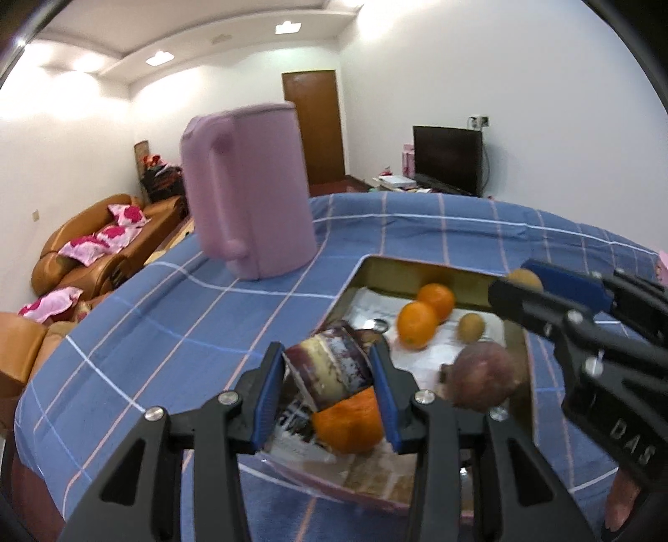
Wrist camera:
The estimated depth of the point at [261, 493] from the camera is 0.113 m.
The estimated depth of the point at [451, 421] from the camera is 0.063 m.
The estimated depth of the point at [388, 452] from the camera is 0.132 m.
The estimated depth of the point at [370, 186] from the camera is 3.472 m.
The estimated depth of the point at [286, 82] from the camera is 3.115 m.
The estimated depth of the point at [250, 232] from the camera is 0.287 m.
